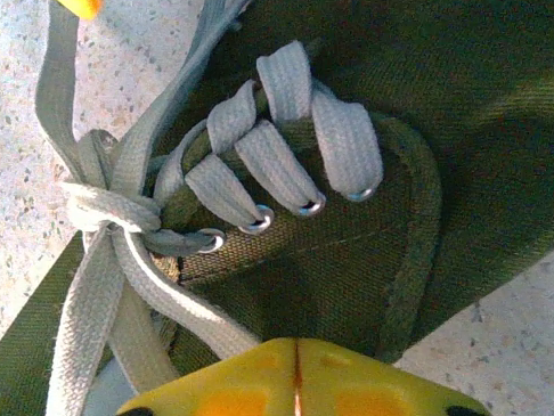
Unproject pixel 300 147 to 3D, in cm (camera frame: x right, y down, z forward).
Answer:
(0.5, -1.2, 9.0)

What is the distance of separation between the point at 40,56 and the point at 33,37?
11 mm

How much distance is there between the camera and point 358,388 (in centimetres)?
7.1

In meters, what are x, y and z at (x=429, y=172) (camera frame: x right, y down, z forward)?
(0.033, -0.008, 0.094)

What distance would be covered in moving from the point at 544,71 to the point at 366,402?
2.97 inches

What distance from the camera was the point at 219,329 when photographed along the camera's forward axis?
0.093 metres

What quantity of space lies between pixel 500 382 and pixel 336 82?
0.097 meters

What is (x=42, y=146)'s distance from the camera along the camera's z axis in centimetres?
18.9

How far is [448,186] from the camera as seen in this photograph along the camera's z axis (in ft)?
0.318

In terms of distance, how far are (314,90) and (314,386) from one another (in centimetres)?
5.6

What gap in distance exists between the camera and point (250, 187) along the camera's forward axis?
0.302ft

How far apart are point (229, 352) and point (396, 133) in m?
0.058

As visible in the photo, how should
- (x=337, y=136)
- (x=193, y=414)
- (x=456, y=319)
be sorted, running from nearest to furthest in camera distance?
(x=193, y=414) → (x=337, y=136) → (x=456, y=319)

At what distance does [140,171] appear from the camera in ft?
0.289

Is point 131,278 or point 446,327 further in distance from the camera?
point 446,327

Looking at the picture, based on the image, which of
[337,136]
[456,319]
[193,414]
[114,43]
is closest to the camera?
[193,414]

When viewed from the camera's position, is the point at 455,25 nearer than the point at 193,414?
No

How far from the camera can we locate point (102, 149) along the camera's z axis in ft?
0.311

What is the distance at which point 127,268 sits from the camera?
0.088m

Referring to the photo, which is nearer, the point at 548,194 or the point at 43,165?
the point at 548,194

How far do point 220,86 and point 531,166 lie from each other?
0.250 feet

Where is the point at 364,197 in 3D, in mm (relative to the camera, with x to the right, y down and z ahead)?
(19, -2, 96)

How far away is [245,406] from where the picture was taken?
73mm
